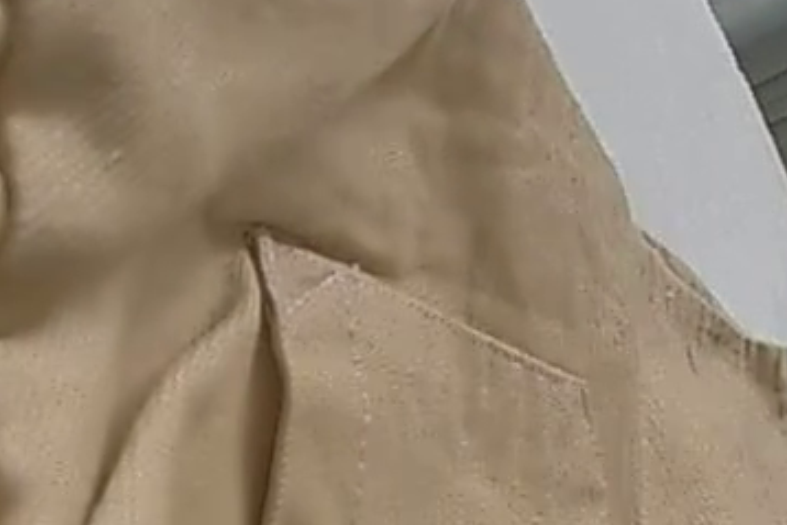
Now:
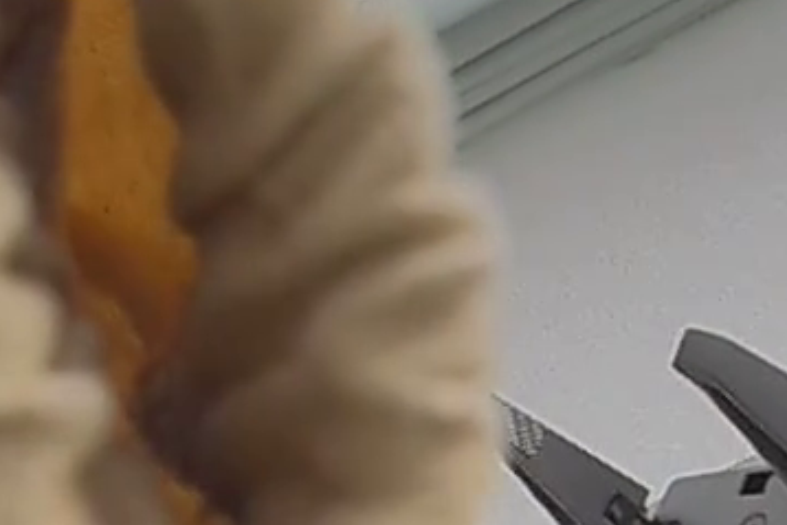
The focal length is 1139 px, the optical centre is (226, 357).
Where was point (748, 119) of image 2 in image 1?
out of view
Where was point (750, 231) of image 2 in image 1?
out of view
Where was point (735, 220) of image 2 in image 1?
out of view
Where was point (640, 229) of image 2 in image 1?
out of view
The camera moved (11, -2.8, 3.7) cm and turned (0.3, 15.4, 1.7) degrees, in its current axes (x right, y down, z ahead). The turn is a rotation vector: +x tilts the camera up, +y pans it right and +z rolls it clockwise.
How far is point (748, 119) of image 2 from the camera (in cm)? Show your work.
In image 1: out of view, so can't triangulate
Depth by eye ≈ 191.3 cm
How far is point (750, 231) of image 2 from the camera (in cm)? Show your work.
In image 1: out of view, so can't triangulate
Depth by eye ≈ 188.3 cm
